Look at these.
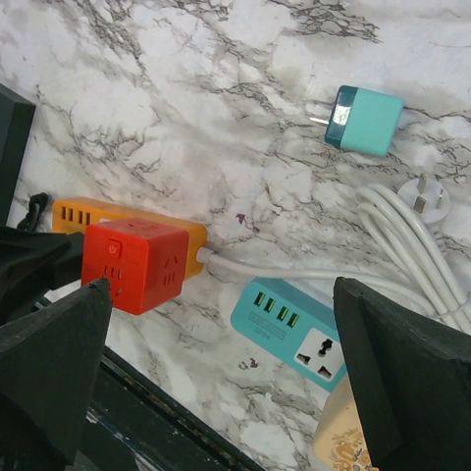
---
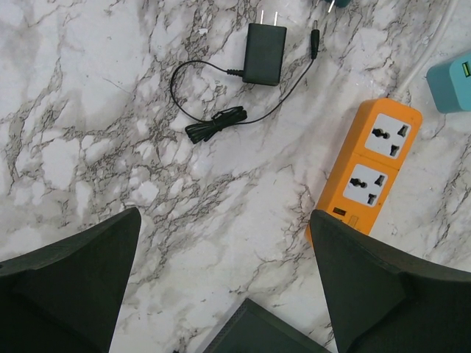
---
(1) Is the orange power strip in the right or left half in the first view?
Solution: left
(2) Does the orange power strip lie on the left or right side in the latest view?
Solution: right
